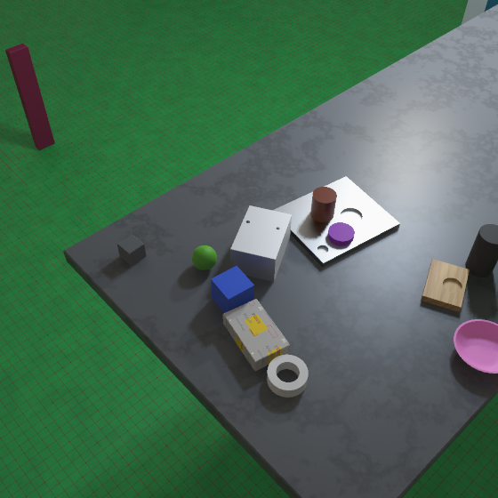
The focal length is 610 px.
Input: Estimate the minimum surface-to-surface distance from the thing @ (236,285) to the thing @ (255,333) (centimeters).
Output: ~0.4 centimeters
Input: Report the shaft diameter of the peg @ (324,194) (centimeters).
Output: ~4.0 centimeters
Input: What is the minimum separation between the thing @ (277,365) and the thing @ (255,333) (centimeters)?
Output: ~0.4 centimeters
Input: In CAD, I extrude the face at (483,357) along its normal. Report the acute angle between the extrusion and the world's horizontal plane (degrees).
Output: ~90 deg
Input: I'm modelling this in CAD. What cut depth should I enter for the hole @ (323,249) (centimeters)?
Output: ~0.5 centimeters
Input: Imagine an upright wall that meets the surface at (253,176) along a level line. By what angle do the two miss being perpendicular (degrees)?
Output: ~0 deg
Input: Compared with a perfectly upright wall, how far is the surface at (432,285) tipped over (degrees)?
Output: ~90 deg
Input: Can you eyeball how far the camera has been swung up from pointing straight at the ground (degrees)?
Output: ~42 deg
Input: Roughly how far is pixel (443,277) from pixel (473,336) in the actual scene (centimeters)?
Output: ~10.8 centimeters
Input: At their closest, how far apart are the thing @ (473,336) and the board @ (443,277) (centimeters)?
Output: ~3.1 centimeters
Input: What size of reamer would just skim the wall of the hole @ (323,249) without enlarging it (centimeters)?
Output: ~1.8 centimeters
